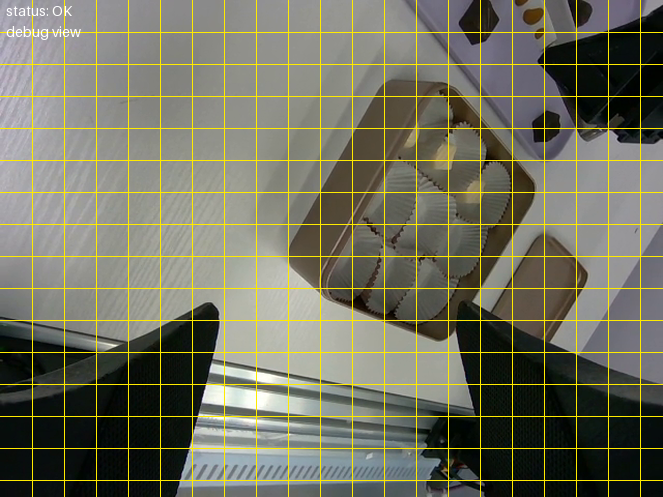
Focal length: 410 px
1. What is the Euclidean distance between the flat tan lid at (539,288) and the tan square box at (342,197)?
The 3D distance between the flat tan lid at (539,288) and the tan square box at (342,197) comes to 407 mm.
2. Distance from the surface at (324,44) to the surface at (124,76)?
A string stretched from the surface at (124,76) to the surface at (324,44) would measure 136 mm.
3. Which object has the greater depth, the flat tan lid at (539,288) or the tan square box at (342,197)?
As for the flat tan lid at (539,288) and the tan square box at (342,197), the farther away is the flat tan lid.
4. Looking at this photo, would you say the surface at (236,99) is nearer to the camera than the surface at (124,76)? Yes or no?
No
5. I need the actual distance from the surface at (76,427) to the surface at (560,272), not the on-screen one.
A string stretched from the surface at (76,427) to the surface at (560,272) would measure 652 mm.
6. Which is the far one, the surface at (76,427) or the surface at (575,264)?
Measured from the camera, the farther of the surface at (76,427) and the surface at (575,264) is the surface at (575,264).
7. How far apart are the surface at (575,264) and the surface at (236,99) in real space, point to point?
Going straight from the surface at (575,264) to the surface at (236,99) covers 559 mm.
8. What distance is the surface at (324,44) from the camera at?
The range from the camera to the surface at (324,44) is 291 mm.
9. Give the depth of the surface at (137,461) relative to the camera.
Seen from the camera, the surface at (137,461) lies at a depth of 89 mm.
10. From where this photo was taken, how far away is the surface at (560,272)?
From where the picture was taken, the surface at (560,272) is about 601 mm away.
